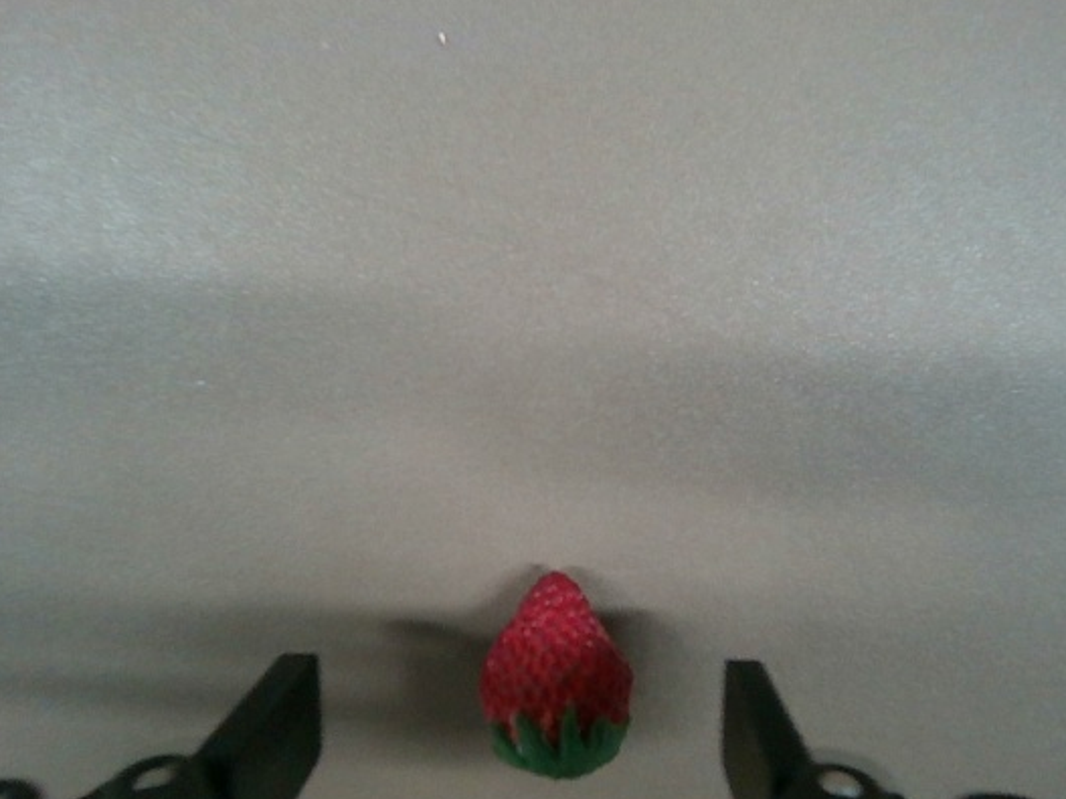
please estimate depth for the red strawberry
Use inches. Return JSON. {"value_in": 5.9}
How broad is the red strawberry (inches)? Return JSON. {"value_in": 1.1}
